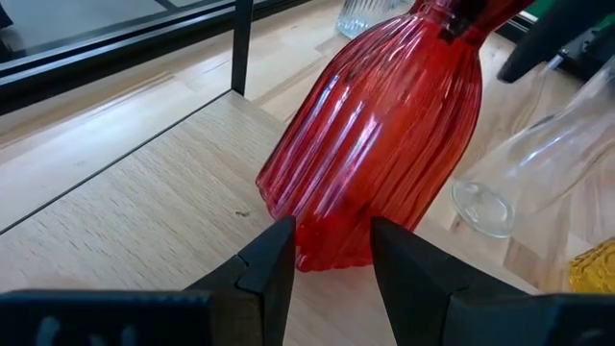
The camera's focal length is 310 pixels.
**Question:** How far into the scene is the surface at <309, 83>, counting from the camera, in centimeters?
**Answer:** 29.8 cm.

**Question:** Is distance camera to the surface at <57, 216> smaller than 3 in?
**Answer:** No.

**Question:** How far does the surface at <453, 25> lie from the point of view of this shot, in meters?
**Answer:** 0.094 m.

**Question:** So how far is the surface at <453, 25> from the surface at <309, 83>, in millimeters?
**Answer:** 213 mm.

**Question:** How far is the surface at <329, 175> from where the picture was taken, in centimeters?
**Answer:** 10.7 cm.

